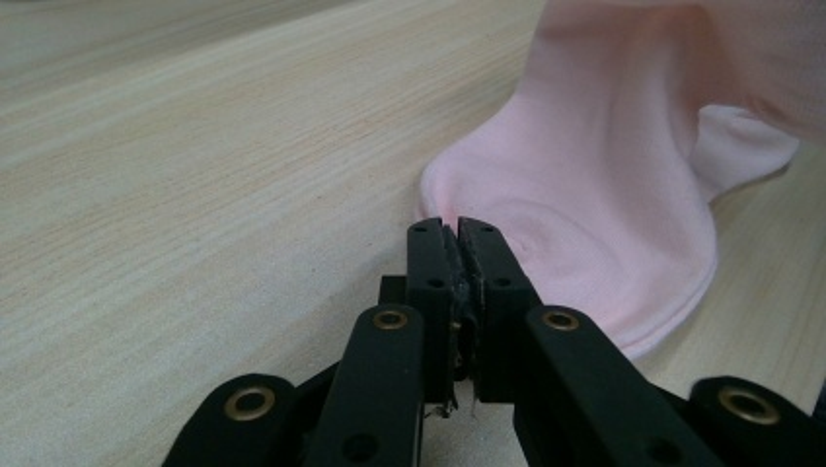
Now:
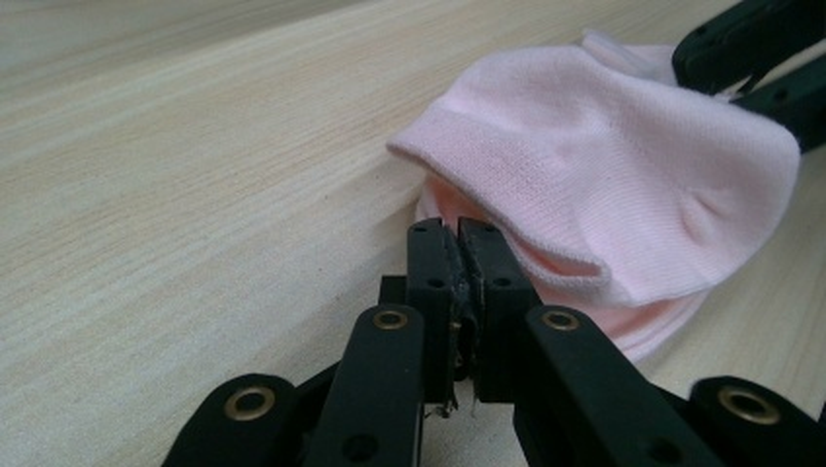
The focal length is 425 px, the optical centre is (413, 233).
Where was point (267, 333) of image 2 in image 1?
[261, 334]
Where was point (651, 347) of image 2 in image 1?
[651, 343]
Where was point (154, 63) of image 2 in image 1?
[145, 65]
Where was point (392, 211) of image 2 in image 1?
[385, 210]
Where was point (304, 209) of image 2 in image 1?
[297, 209]
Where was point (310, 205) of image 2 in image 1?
[303, 205]
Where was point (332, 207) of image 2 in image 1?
[325, 207]
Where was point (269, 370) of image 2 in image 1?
[266, 371]
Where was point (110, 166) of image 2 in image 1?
[101, 169]
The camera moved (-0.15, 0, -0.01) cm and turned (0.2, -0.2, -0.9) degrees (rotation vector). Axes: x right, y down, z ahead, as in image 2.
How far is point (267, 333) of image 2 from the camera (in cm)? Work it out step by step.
Match in image 1: (261, 334)
Lens distortion: small
With the camera's turn undone = (261, 334) rotated by (-0.2, 0.2, 0.9) degrees = (261, 333)
Parallax in x = 261 - 267 = -6 px, too small to triangulate
Depth by eye ≈ 10.1 cm
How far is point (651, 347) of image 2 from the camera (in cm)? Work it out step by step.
Match in image 1: (651, 343)
Lens distortion: small
With the camera's turn undone = (651, 343) rotated by (-0.2, 0.2, 0.9) degrees = (651, 349)
Parallax in y = 349 - 347 = 2 px, too small to triangulate
Depth by eye ≈ 10.8 cm
